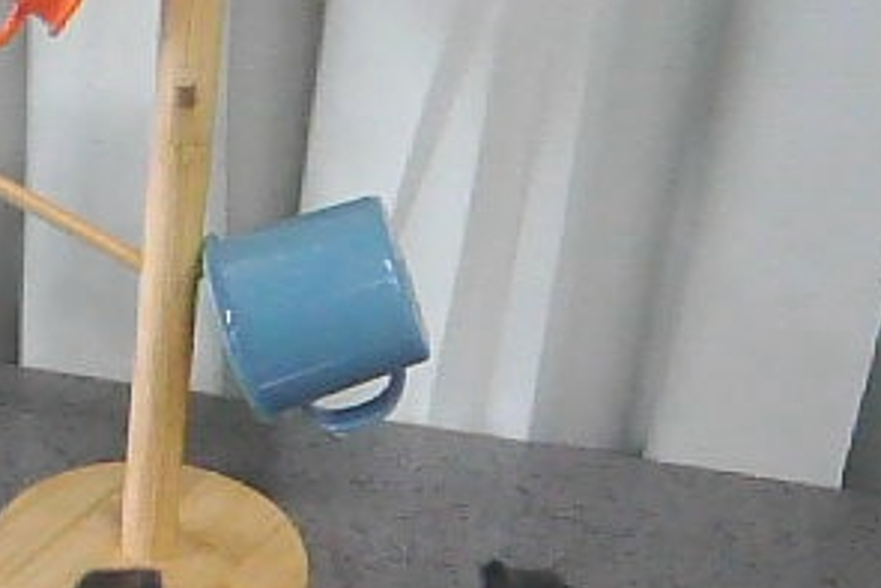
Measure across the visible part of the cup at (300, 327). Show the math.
Real size ≈ 6.9 cm
Opposite edges: (228, 348), (412, 297)
Apparent size = √((412 - 228)² + (348 - 297)²) = 191 px
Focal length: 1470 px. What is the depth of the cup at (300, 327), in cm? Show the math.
Distance = focal length · real size / apparent size = 1470 · 6.9 / 191 = 53.1 cm
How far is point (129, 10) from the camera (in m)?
0.64
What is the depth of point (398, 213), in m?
0.69
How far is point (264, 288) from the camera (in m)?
0.53
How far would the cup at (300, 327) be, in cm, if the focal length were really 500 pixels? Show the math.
Distance = focal length · real size / apparent size = 500 · 6.9 / 191 = 18.1 cm
